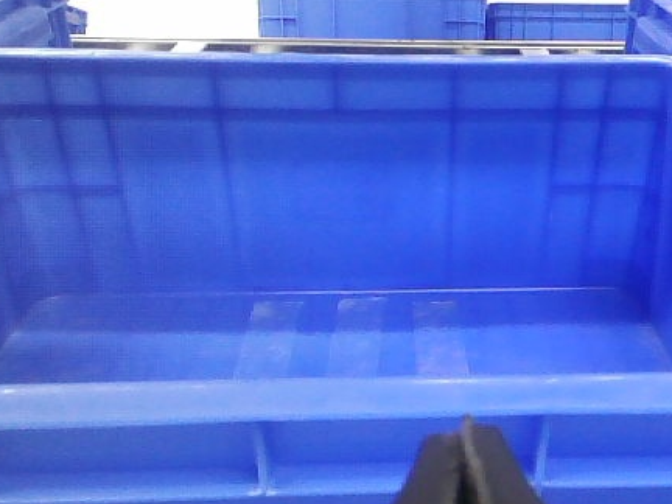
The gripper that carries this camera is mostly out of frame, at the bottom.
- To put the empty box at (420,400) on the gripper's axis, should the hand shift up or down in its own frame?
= down
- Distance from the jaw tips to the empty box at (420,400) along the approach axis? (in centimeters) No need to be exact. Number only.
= 7
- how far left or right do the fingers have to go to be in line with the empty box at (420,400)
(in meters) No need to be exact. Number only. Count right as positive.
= -0.01
